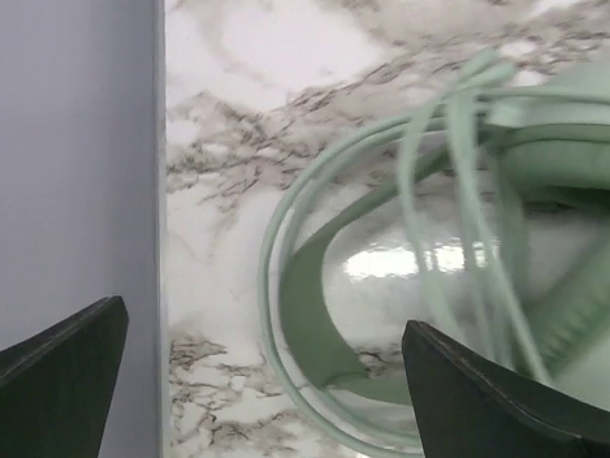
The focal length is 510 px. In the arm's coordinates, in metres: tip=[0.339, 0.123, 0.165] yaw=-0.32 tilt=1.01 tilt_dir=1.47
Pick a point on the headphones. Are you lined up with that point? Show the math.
Headphones: at (598, 137)
Spot straight below the gripper: (356, 325)
Error right in the picture ≈ 0.104 m
Error up in the picture ≈ 0.065 m
Picture right, in the arm's axes = (cos(yaw), sin(yaw)) = (cos(-0.32), sin(-0.32)) = (0.949, -0.315)
Picture up, in the arm's axes = (-sin(yaw), cos(yaw)) = (0.315, 0.949)
Move = error right × picture right + error up × picture up = 0.104 × (0.949, -0.315) + 0.065 × (0.315, 0.949) = (0.119, 0.029) m
Target = tip + move = (0.339, 0.123) + (0.119, 0.029) = (0.458, 0.152) m
Length of the move = √(0.119² + 0.029²) = 0.122 m
Lined up (within 0.02 m)? 0.122 ≥ 0.02, so no
